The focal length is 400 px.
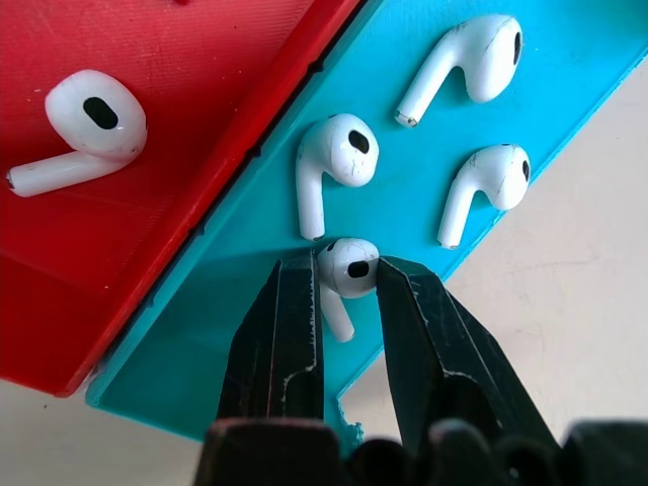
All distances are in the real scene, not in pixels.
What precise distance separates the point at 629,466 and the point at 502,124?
0.083 metres

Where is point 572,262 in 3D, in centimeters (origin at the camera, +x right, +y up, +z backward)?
(8.4, -0.7, -13.1)

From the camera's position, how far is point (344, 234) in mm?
104

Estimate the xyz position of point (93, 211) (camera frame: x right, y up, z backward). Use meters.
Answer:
(-0.050, 0.007, -0.088)

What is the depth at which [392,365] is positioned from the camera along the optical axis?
0.275ft

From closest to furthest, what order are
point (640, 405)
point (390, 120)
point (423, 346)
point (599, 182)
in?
point (423, 346) < point (390, 120) < point (599, 182) < point (640, 405)

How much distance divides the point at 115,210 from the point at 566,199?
0.125m

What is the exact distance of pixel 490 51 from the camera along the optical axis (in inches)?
3.33

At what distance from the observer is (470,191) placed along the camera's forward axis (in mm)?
102

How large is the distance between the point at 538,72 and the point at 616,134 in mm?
37

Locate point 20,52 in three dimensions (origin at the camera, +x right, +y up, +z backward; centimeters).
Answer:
(-5.7, 3.6, -7.5)

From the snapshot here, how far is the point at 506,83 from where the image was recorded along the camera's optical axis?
89mm

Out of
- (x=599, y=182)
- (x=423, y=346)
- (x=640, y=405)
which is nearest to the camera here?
(x=423, y=346)

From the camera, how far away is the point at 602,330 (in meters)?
0.146

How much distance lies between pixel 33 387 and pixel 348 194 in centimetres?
7.5

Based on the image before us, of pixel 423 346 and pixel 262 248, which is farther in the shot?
pixel 262 248

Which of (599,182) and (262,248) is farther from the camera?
(599,182)

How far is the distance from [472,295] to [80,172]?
11.2 centimetres

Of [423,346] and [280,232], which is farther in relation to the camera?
[280,232]

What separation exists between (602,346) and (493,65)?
0.402 ft

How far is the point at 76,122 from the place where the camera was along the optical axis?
0.071 m

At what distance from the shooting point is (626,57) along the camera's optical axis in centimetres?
10.4

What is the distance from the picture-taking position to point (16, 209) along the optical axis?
84 millimetres
